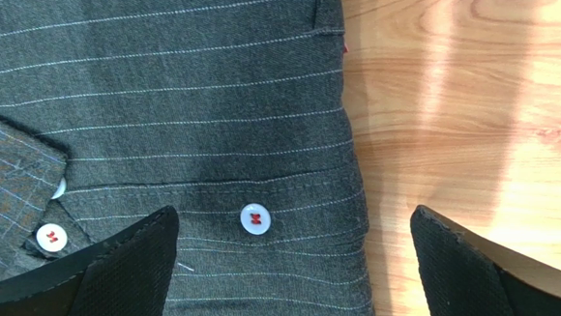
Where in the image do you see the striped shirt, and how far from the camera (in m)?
(182, 74), 0.139 m

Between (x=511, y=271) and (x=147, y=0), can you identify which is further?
(x=147, y=0)

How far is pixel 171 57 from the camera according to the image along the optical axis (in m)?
0.137

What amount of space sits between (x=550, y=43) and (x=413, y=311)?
115 millimetres

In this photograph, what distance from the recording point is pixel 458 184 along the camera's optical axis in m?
0.148

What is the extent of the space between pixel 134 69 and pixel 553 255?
0.165 m

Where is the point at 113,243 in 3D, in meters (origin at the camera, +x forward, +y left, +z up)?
(0.106, 0.042, -0.021)

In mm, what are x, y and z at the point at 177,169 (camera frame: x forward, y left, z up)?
(152, 37, -4)

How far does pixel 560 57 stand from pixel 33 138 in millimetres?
183

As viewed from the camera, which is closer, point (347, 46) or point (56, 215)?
point (347, 46)

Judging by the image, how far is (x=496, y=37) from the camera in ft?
0.419

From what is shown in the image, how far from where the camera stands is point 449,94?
13.7 centimetres

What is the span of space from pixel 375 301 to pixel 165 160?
4.08 inches

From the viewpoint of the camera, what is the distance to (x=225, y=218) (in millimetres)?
155

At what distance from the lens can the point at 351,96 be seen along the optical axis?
14.5cm

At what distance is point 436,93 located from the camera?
5.44 inches

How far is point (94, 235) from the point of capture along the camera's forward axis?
16.8 cm

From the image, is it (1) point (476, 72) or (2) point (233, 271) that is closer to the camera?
(1) point (476, 72)
